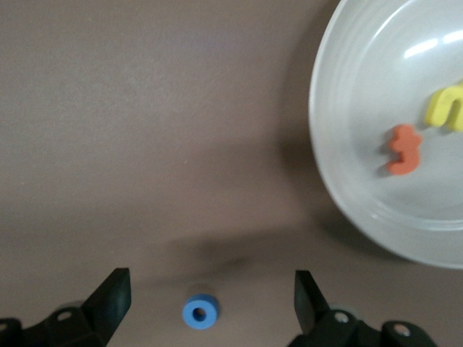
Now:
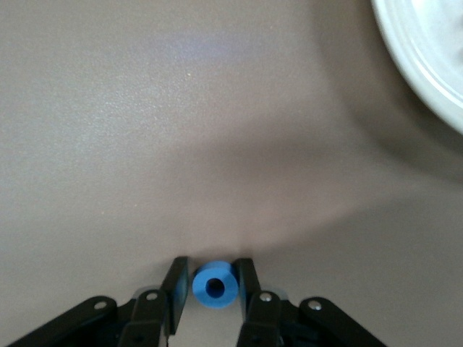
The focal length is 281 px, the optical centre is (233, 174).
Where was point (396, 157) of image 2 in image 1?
[330, 235]
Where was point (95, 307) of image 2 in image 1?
on the gripper
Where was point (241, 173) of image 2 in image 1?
[217, 234]
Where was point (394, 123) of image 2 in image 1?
[330, 211]
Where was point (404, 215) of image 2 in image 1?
[333, 275]
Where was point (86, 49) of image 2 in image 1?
[110, 135]
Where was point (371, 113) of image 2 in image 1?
[314, 202]
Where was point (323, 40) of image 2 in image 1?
[283, 149]
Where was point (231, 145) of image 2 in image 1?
[211, 214]
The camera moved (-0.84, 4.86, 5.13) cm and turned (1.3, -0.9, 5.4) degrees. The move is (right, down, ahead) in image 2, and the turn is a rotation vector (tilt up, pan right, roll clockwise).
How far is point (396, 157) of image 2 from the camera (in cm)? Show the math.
In image 1: (330, 235)
Lens distortion: small
Corrected for the turn = (330, 235) rotated by (-1.3, 0.9, -5.4) degrees = (341, 232)
Shift in y = 232 - 157 = 75 px
Pixels from centre = 232 - 174 = 58 px
Depth = (focal length · move down - pixels from centre · move ahead) / shift = (281 · 4.86 - 58 · 5.13) / 75 = (1365.66 - 297.54) / 75 = 1068.12 / 75 = 14.2 cm
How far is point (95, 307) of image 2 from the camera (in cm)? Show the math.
In image 1: it moves with the camera, so can't triangulate
Estimated depth ≈ 10.8 cm
